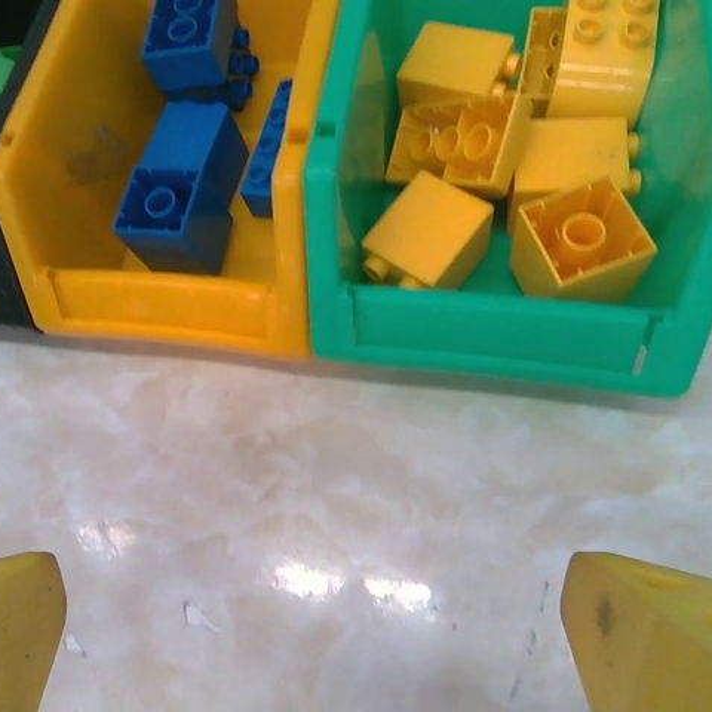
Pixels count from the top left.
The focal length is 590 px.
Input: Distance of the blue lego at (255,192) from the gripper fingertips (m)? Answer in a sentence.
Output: I estimate 0.193m.
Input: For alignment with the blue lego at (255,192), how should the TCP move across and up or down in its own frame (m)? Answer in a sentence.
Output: You'd move 0.023m left and 0.029m up.
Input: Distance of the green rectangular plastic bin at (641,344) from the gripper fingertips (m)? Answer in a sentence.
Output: I estimate 0.136m.
